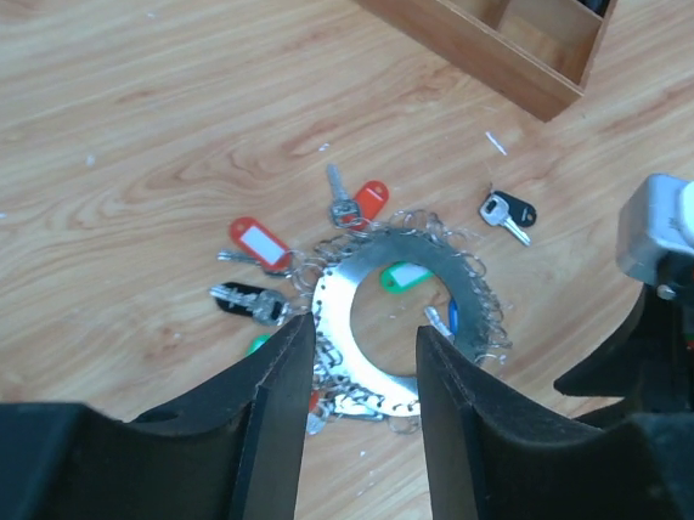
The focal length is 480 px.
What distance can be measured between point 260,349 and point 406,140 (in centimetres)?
31.5

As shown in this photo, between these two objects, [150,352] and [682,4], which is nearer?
[150,352]

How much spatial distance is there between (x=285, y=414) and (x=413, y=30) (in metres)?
0.397

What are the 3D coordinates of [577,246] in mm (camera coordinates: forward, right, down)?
(414, 206, -12)

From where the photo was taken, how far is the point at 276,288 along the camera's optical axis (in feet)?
1.123

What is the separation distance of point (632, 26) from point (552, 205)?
0.824 ft

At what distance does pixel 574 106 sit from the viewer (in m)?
0.452

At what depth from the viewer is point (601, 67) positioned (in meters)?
0.473

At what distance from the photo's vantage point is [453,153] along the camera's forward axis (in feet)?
1.330

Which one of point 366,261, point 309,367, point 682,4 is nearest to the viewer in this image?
point 309,367

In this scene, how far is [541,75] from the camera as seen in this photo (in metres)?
0.394

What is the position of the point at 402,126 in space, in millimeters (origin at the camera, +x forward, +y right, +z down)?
(399, 47, -111)

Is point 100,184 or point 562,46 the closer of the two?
point 100,184

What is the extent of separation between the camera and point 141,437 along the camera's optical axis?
4.3 cm

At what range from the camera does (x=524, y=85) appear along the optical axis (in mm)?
411

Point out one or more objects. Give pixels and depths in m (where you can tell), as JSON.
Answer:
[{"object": "keyring", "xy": [336, 294]}, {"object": "wooden table", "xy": [116, 122], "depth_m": 0.343}]

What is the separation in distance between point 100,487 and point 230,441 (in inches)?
0.95

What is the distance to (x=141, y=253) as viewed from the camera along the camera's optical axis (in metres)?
0.326
